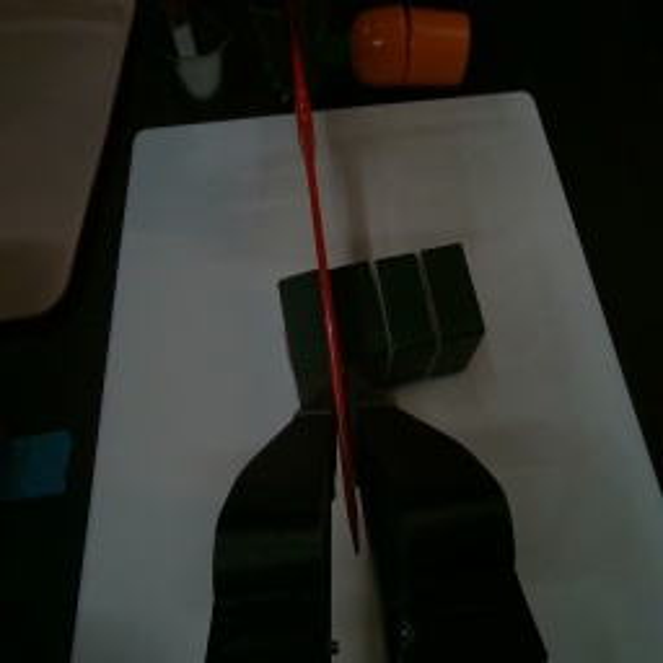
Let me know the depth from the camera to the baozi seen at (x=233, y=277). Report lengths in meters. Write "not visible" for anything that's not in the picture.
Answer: not visible
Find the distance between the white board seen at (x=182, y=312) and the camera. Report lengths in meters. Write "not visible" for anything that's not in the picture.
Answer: ~0.232 metres.
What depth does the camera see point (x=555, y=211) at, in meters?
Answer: ~0.253 metres.
